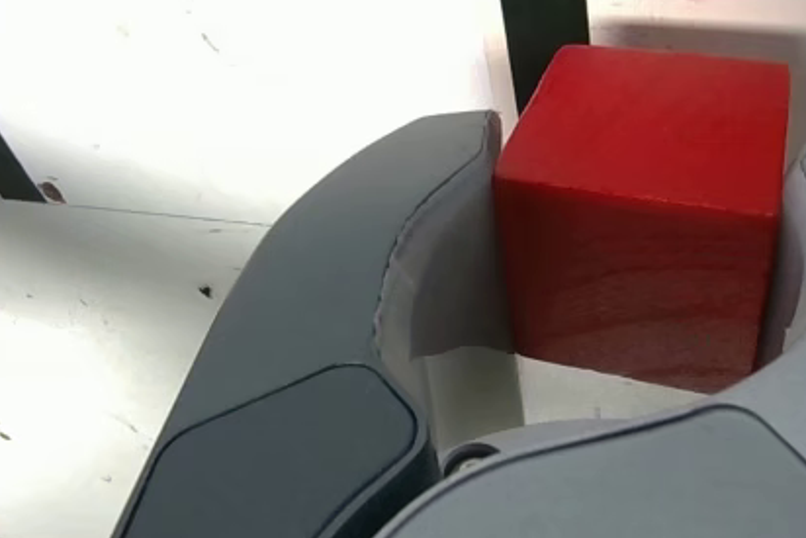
[request] Could a parallel gripper set to 0.99 inches close around the red cube?
[reply] no
[request] What does the red cube measure lengthwise? (Unit: inches)
[reply] 2.1 inches
[request] I'd like the distance from the camera to the red cube. (Unit: inches)
[reply] 4.0 inches
